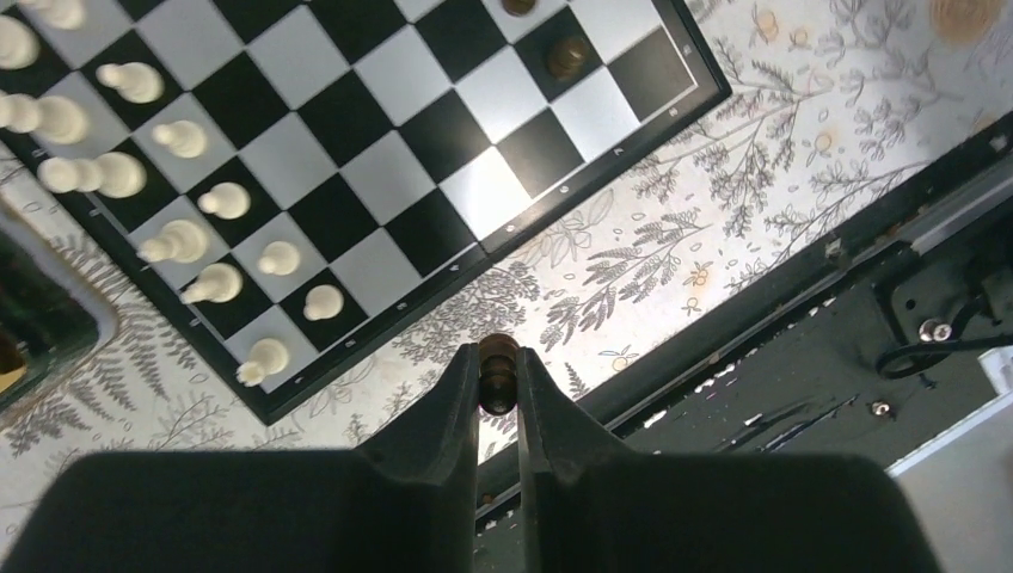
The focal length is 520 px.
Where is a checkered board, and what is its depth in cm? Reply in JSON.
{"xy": [406, 142], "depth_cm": 23.4}
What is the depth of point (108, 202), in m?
0.226
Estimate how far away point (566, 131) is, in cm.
24.0
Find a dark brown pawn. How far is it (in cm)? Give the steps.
Pixel: (568, 59)
Edges: (558, 77), (578, 37)
Apparent size = √((578 − 558)² + (77 − 37)²) = 45 px
Real size ≈ 1.8 cm
Distance = focal length × real size ÷ apparent size = 520 × 1.8 ÷ 45 = 20.8 cm
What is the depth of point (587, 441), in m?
0.079
